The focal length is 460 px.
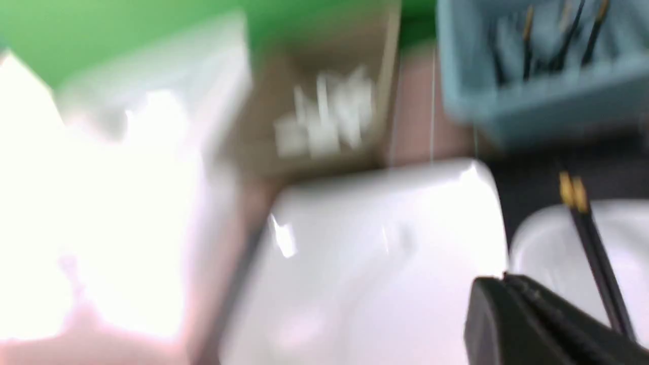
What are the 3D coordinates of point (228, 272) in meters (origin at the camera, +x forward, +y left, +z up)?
(0.532, 0.122, -0.094)

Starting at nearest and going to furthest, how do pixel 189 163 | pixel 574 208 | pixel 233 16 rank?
pixel 574 208 < pixel 189 163 < pixel 233 16

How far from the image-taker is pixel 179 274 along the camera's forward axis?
481 mm

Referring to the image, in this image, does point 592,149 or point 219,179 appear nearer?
point 592,149

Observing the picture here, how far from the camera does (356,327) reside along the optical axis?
1.325 feet

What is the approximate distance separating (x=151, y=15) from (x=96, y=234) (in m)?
0.336

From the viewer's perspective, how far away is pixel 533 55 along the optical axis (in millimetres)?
536

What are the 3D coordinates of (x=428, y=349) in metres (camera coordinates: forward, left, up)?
(0.362, -0.074, -0.124)

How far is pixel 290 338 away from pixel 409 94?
0.351m

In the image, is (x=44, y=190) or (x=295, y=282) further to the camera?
(x=44, y=190)

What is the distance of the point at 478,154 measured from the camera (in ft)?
1.550

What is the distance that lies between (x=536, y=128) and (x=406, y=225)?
14.9 cm

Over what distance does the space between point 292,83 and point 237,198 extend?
22.5cm

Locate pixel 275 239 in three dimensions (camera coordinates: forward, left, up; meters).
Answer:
(0.525, 0.067, -0.056)

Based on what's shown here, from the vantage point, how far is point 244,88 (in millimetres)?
624

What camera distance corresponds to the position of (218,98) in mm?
582

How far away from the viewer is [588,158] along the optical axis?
0.408 metres

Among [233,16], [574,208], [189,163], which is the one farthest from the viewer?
[233,16]

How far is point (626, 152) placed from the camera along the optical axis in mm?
392

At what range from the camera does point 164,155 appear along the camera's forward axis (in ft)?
1.755

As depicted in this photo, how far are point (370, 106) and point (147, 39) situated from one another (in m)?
0.384

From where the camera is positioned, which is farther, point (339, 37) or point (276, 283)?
point (339, 37)

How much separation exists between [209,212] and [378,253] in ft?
0.690
